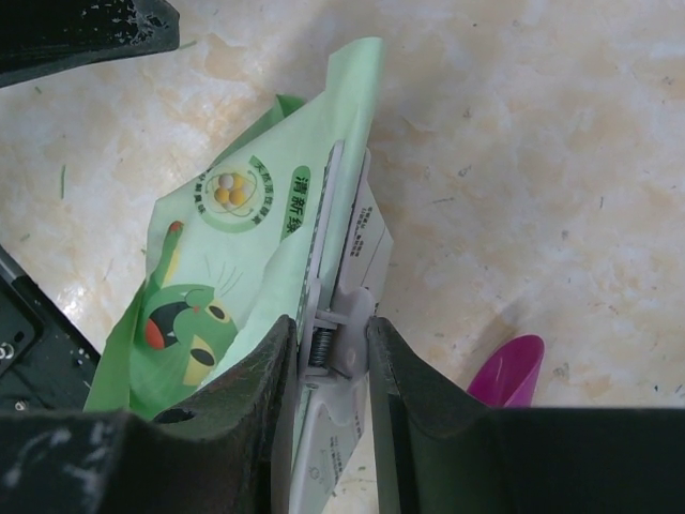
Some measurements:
Question: Estimate how far the white clip @ <323, 214> lies from the green bag @ <218, 246> in the physical scene. [inches] No need to be exact. Answer in a sentence.
Answer: Going straight from the green bag @ <218, 246> to the white clip @ <323, 214> covers 3 inches.

Question: Pick the nearer of the green bag @ <218, 246> and the white clip @ <323, 214>. Answer in a sentence.
Answer: The nearer to the camera, of the green bag @ <218, 246> and the white clip @ <323, 214>, is the white clip.

Question: Camera distance of the spot at pixel <87, 110> in inches? No need to be exact. Answer in a sentence.
Answer: Looking through the camera, the spot at pixel <87, 110> is about 14 inches away.

Question: Which one is less deep in the scene, the spot at pixel <669, 213> or the spot at pixel <140, 157>? Answer in a sentence.
Answer: The nearer to the camera, of the spot at pixel <669, 213> and the spot at pixel <140, 157>, is the spot at pixel <669, 213>.

Question: So how far is the spot at pixel <669, 213> from the spot at pixel <455, 153> in inches? No need to be exact. Answer in a sentence.
Answer: The vector from the spot at pixel <669, 213> to the spot at pixel <455, 153> has a length of 6 inches.

Question: please estimate depth for the spot at pixel <664, 233>
[inches] No need to be exact. Answer in a sentence.
Answer: Measured from the camera, the spot at pixel <664, 233> is 12 inches away.

